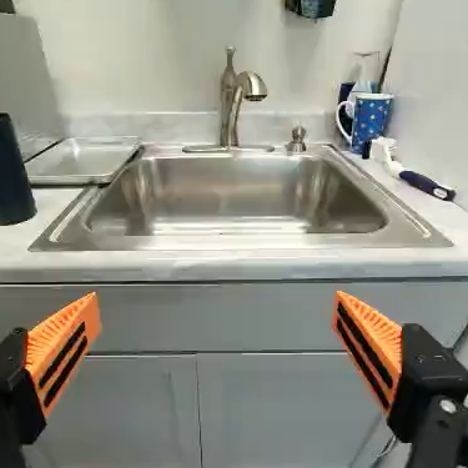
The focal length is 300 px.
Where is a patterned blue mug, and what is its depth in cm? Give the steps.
Location: (370, 111)
Edges: (355, 104), (381, 133)
Size in the image = √((381 - 355)² + (133 - 104)²) = 39 px
True size ≈ 10.3 cm
Depth = focal length · true size / size in the image = 300 · 10.3 / 39 = 79.2 cm
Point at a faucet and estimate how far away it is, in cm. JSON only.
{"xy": [247, 84], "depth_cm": 60.1}
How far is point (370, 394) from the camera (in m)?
0.595
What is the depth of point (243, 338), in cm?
49.7
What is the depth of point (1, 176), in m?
0.471
